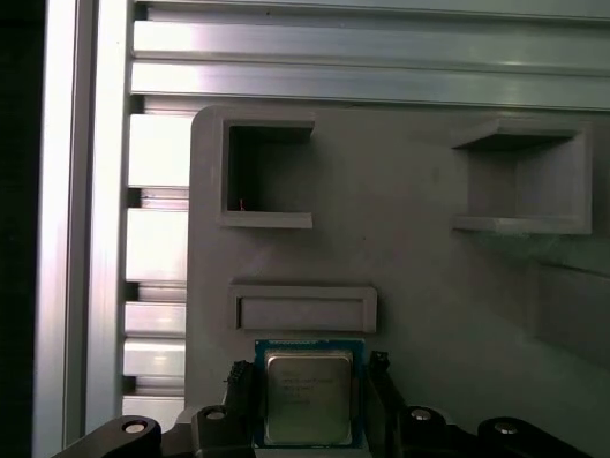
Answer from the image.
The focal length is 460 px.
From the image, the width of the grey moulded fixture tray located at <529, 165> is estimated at 4.6 cm.
